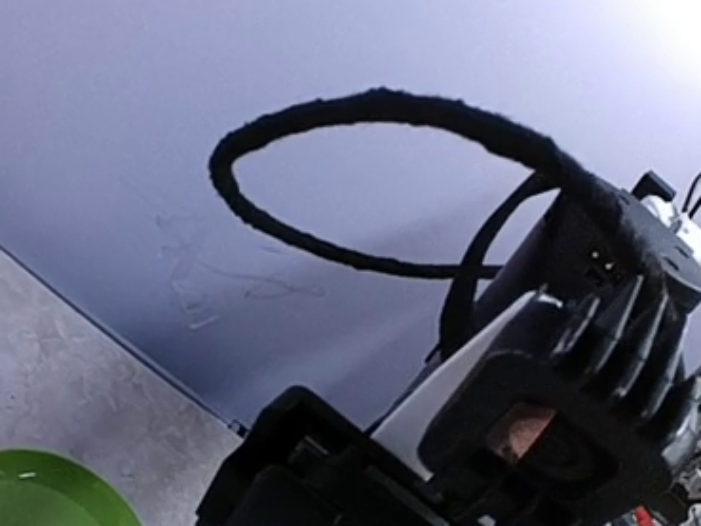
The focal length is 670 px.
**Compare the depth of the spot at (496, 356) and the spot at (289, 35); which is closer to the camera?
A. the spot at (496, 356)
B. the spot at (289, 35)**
A.

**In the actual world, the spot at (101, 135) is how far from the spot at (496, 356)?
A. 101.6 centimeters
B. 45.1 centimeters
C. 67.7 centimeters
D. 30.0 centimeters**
C.

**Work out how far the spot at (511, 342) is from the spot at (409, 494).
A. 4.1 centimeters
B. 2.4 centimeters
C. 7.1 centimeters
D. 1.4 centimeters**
C.

